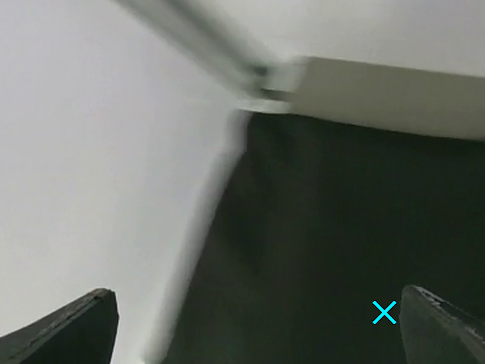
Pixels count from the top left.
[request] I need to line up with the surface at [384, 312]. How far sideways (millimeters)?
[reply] 69 millimeters to the right
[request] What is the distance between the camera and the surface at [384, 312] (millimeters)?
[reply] 263 millimeters
